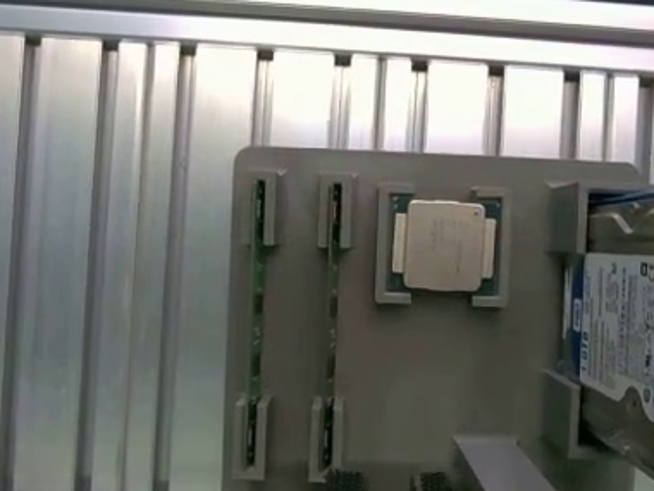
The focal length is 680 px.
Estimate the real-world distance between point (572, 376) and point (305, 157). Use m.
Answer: Just about 0.167m.
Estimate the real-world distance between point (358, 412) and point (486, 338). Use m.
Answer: Just about 0.074m.
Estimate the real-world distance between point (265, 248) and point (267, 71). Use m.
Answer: Just about 0.093m.
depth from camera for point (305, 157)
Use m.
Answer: Depth: 0.342m.
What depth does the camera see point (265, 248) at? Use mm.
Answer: Roughly 340mm from the viewpoint.
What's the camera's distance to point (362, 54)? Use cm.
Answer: Somewhere near 34.9cm.
